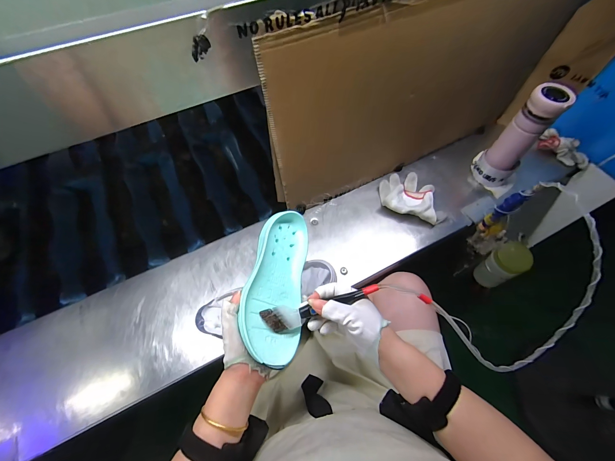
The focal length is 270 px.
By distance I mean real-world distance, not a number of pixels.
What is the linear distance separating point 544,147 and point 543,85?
0.837 feet

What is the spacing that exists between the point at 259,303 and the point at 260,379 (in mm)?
96

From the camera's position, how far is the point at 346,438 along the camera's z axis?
29.3 centimetres

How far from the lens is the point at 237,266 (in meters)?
0.583

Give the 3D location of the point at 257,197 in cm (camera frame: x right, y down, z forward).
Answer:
(-13.1, -8.8, 71.1)

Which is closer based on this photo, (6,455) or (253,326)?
(253,326)

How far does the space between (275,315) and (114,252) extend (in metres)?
0.524

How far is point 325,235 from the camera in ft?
2.029

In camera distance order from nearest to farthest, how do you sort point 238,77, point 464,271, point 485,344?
1. point 238,77
2. point 464,271
3. point 485,344

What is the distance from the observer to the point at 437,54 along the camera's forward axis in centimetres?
44.5

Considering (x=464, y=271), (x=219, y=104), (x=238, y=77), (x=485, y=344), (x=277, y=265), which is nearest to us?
(x=238, y=77)

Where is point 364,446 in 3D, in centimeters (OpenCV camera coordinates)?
(5.9, 22.1, 27.7)

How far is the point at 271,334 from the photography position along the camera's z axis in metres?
0.368

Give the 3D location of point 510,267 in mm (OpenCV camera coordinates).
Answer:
(464, 85, 618)

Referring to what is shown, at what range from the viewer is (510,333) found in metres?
1.000

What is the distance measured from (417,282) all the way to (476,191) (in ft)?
0.983

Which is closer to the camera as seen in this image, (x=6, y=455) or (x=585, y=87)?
(x=6, y=455)

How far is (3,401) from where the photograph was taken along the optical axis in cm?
46.8

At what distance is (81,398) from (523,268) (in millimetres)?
917

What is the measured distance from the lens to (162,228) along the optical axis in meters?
0.728

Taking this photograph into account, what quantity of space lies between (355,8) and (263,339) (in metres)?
0.437

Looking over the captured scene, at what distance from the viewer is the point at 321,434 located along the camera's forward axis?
1.028 feet

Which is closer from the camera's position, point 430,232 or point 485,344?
point 430,232
